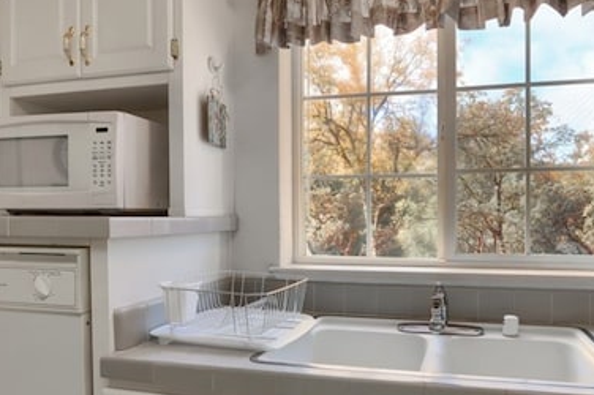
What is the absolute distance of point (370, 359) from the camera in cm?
146

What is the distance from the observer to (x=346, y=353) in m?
1.49

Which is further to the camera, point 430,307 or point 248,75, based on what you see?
point 248,75

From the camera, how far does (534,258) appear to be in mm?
1533

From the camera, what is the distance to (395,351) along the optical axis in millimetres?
1429

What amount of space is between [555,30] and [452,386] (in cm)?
136

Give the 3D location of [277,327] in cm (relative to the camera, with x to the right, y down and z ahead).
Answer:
(-6, 41, 140)

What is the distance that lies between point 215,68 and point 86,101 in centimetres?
56

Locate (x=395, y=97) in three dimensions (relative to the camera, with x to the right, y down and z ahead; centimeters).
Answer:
(40, -39, 176)

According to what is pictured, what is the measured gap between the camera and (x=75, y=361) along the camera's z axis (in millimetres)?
1247

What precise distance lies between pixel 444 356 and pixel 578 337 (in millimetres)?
425

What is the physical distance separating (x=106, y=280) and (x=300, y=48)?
1191 mm

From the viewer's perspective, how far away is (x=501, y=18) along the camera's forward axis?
145cm

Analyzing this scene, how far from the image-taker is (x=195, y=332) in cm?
136

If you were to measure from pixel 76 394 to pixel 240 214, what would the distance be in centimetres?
84

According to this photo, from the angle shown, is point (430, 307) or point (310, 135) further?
point (310, 135)

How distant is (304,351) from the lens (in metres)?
1.38

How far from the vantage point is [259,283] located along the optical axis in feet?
5.85

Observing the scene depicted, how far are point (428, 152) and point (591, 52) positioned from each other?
2.21ft

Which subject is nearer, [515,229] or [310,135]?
[515,229]

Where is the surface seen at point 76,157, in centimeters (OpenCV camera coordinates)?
(-66, -12, 147)
